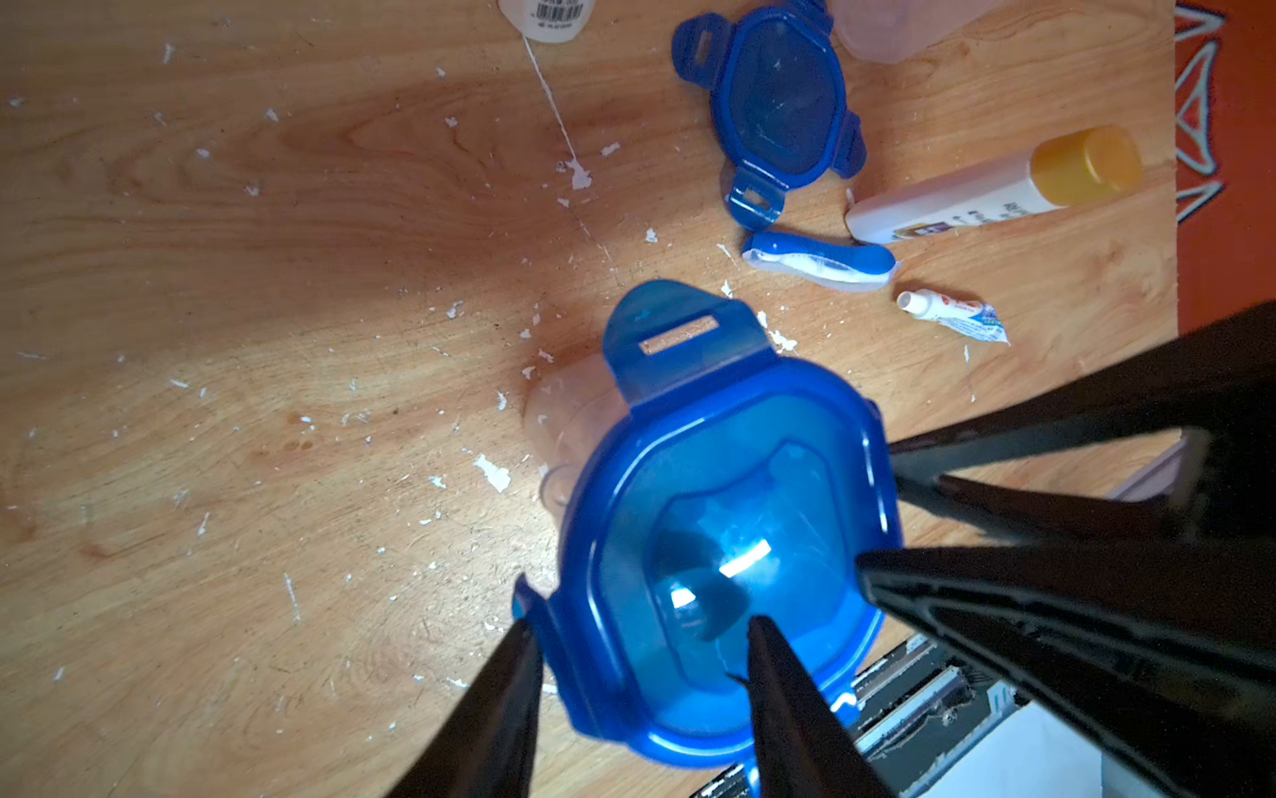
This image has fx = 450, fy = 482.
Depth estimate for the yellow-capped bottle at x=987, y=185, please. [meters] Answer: 0.198
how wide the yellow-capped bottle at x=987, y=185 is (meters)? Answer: 0.027
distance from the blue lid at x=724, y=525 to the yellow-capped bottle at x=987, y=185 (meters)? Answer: 0.202
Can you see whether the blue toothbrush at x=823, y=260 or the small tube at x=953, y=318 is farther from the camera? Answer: small tube
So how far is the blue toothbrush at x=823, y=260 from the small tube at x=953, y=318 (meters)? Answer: 0.112
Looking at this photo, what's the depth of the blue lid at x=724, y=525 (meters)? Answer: 0.096
